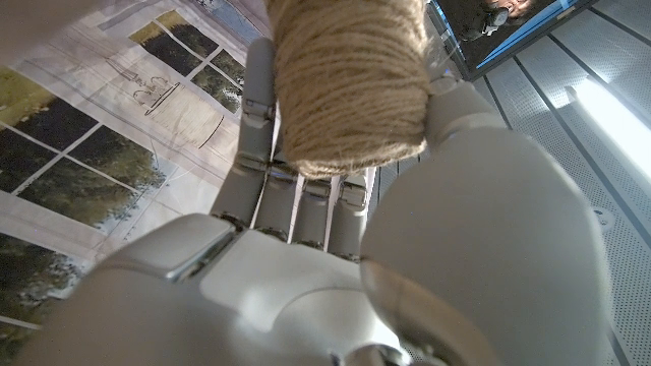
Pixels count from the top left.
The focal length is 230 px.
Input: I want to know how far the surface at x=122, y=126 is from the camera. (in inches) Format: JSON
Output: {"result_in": 16}
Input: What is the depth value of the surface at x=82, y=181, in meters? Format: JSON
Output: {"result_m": 0.35}
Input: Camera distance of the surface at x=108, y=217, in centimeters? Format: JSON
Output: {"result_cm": 35}
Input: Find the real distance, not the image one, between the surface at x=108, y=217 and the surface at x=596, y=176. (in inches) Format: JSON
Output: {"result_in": 66}
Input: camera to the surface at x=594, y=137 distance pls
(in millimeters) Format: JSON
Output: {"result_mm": 1093}
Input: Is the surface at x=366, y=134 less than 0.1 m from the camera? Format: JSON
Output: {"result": true}
